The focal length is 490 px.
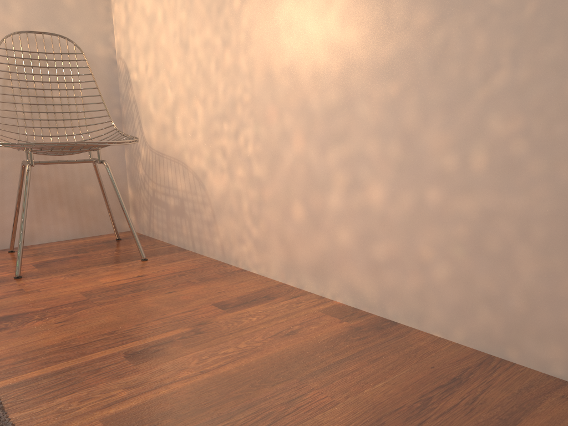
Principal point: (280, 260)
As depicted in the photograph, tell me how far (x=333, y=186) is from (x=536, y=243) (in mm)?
574

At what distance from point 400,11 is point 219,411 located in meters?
0.97

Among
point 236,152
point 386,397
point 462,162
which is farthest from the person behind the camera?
point 236,152

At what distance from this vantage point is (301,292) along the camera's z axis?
5.11 ft

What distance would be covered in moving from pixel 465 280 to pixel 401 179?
0.95 feet

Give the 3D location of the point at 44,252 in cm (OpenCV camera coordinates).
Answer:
(-101, -4, 210)

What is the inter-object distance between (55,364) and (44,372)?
0.13 feet

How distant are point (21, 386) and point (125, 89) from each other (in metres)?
1.69

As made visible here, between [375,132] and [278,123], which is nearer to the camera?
[375,132]

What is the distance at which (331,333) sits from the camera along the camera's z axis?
1.24m

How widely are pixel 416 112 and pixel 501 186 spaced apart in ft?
0.88

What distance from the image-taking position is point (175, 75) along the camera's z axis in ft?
6.36

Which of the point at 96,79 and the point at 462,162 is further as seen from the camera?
the point at 96,79

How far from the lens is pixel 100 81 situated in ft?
7.49

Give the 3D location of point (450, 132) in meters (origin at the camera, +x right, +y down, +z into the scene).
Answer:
(0.38, -0.29, 1.10)

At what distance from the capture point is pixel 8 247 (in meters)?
2.17

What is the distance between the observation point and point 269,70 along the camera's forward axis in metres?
1.52

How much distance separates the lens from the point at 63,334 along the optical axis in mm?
1251

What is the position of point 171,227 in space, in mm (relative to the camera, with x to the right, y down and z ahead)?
(-490, -147, 2193)

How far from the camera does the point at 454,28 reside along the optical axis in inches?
41.3

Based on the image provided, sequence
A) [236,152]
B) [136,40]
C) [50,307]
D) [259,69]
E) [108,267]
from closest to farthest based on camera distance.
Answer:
[50,307] → [259,69] → [236,152] → [108,267] → [136,40]

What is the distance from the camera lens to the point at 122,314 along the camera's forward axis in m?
1.38

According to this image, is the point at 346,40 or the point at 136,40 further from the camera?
the point at 136,40
